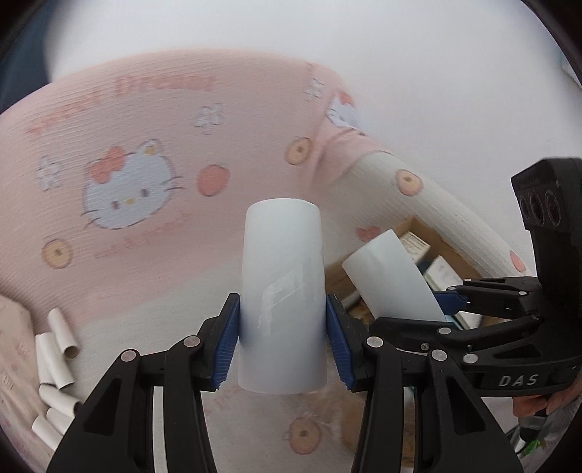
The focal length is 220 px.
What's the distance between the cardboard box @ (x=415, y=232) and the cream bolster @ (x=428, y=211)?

approximately 0.049 metres

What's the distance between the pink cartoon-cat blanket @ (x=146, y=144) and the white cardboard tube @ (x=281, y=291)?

approximately 0.373 metres

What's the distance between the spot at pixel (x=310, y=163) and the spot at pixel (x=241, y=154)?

approximately 0.185 metres

